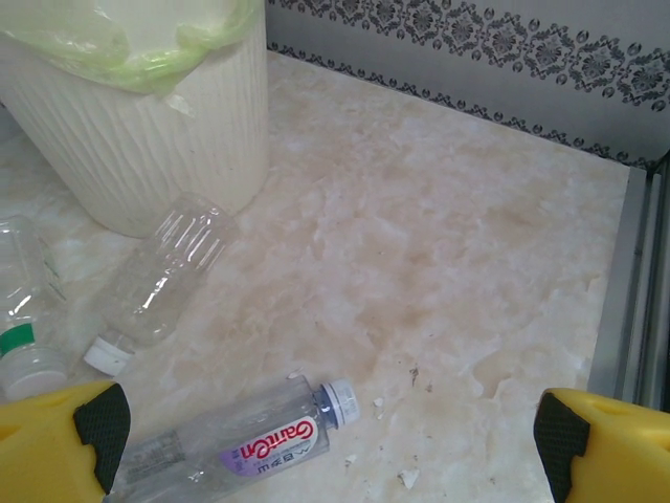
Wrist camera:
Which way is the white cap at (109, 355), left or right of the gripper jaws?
Left.

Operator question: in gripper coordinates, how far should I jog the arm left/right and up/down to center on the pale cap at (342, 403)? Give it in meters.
Right 0.008 m, down 0.147 m.

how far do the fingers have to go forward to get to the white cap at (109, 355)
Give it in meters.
0.181 m.

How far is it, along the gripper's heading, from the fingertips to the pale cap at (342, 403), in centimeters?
14.3 cm.

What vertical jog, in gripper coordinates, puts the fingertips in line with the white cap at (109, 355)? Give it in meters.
Down 0.138 m.

